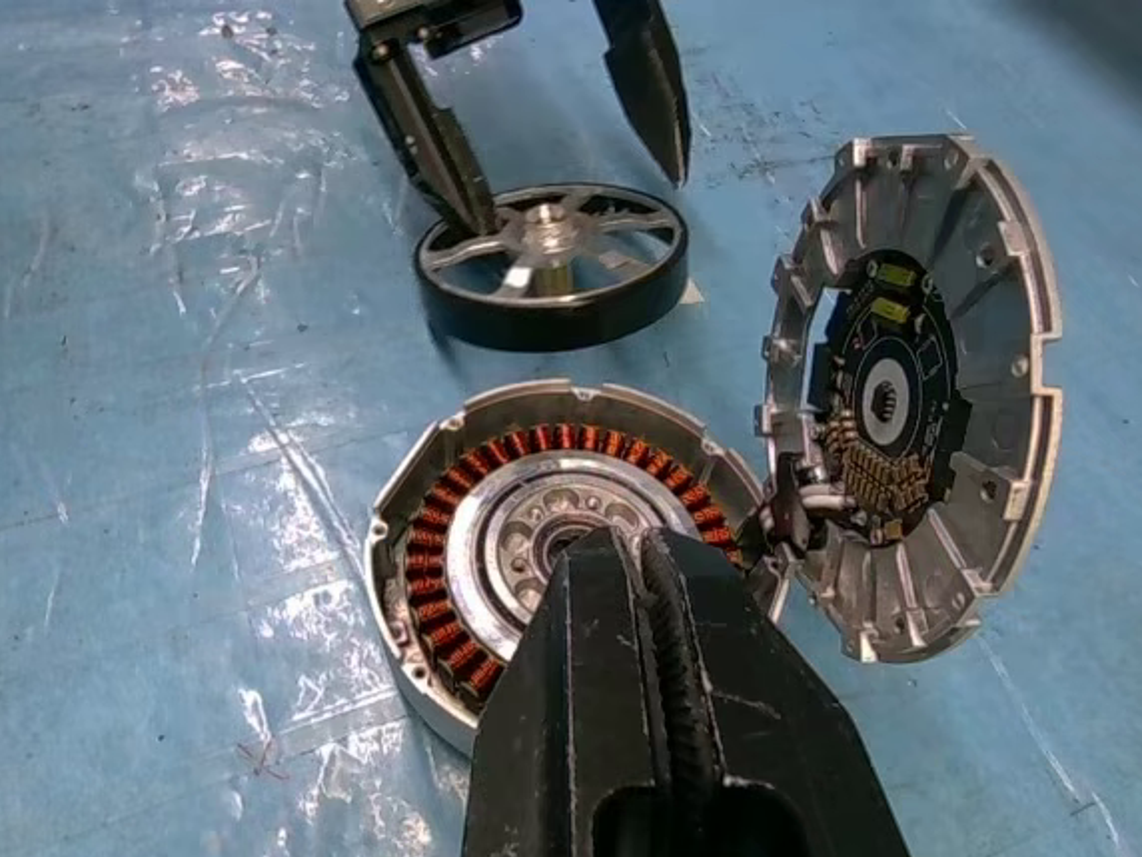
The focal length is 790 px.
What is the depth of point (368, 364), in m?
0.24
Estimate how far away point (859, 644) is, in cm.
14.2
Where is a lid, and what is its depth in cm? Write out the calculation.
Location: (907, 414)
Endpoints: (910, 136), (910, 658)
Span in the image = 658 - 136 = 522 px
True span ≈ 8.5 cm
Depth = focal length × true span / span in the image = 790 × 8.5 / 522 = 12.9 cm
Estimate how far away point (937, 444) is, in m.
0.13
